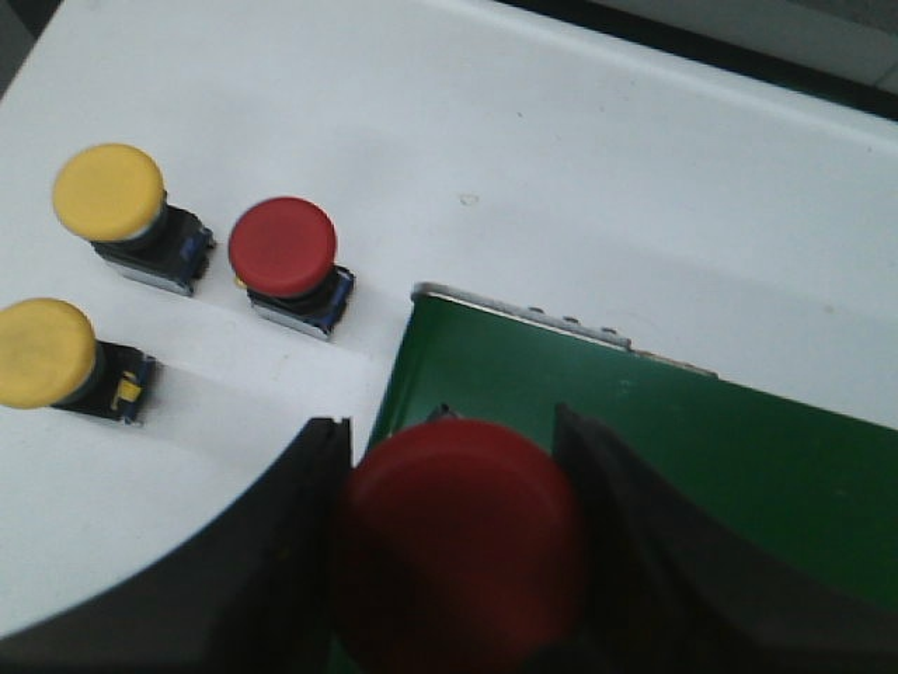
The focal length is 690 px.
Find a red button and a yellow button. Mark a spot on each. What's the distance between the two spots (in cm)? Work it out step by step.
Red button: pixel (282, 249), depth ≈ 24.6 cm
Yellow button: pixel (107, 190), depth ≈ 24.8 cm
Gap across the image ≈ 6.6 cm
Depth gap = 24.8 - 24.6 = 0.2 cm
Total distance = sqrt(gap across the image^2 + depth gap^2) = sqrt(6.6^2 + 0.2^2) = 6.6 cm
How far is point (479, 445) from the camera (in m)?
0.103
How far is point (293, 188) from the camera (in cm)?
33.3
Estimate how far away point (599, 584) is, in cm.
9.8
